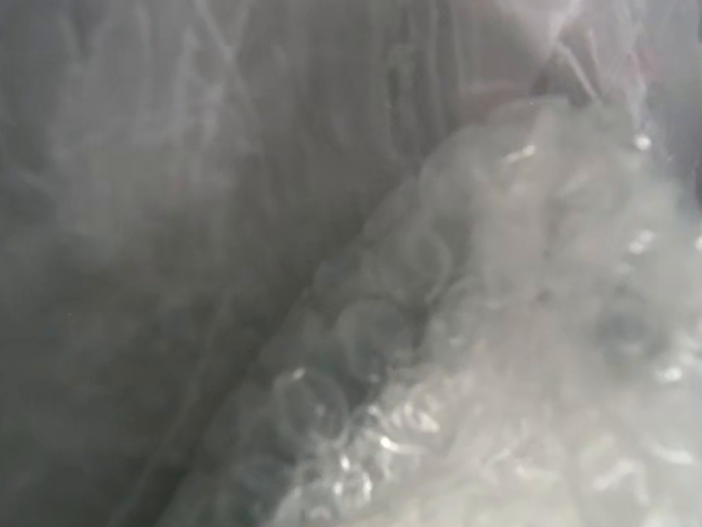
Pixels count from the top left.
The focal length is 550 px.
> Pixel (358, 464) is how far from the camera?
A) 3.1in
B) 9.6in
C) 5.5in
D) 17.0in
A
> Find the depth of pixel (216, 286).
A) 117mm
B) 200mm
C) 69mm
C
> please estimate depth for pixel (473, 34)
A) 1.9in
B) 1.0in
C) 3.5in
C
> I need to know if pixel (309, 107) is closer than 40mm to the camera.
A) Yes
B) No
B
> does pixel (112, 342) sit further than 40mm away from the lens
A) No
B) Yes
B
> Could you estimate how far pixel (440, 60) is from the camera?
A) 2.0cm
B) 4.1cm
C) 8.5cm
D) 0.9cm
C
